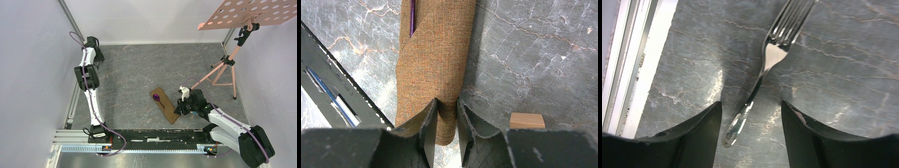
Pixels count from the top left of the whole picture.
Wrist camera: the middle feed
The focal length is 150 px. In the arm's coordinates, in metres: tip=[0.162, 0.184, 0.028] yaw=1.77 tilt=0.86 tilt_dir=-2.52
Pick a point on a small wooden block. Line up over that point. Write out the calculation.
Small wooden block: pixel (527, 120)
Where the gripper would land: (447, 101)
Gap right in the image: about 0.071 m
Gap up in the image: about -0.009 m
Image right, in the arm's axes = (cos(yaw), sin(yaw)) = (cos(1.77), sin(1.77)) = (-0.198, 0.980)
Image up, in the arm's axes = (-sin(yaw), cos(yaw)) = (-0.980, -0.198)
Move = gap right * image right + gap up * image up = 0.071 * (-0.198, 0.980) + (-0.009) * (-0.980, -0.198) = (-0.005, 0.071) m
New position = tip + move = (0.162, 0.184) + (-0.005, 0.071) = (0.157, 0.255) m
Length of the move = sqrt((-0.005)^2 + 0.071^2) = 0.071 m
Lined up already (within 0.02 m)? 0.071 >= 0.02, so no
